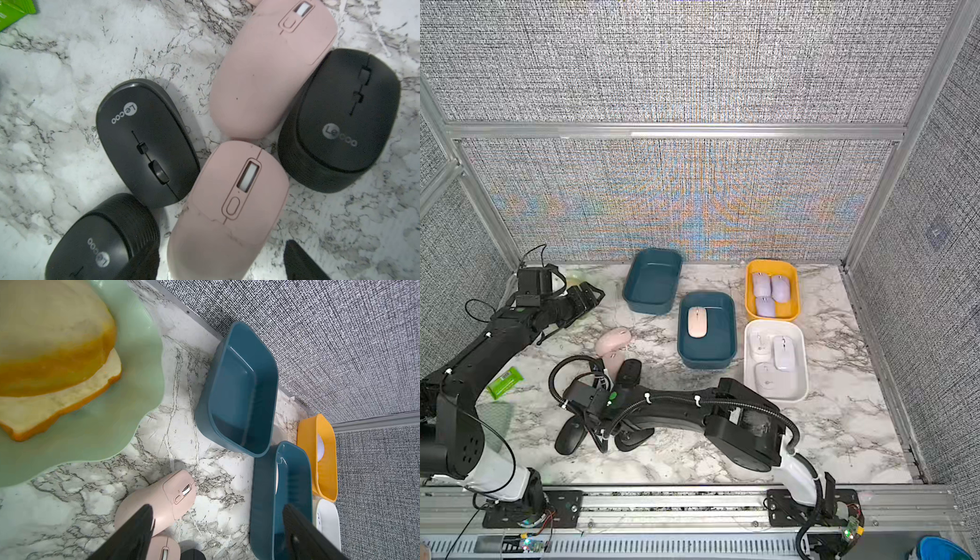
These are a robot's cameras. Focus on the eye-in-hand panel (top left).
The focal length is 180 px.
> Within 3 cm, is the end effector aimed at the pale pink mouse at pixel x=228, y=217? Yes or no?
Yes.
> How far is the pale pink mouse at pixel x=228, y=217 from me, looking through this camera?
10 cm.
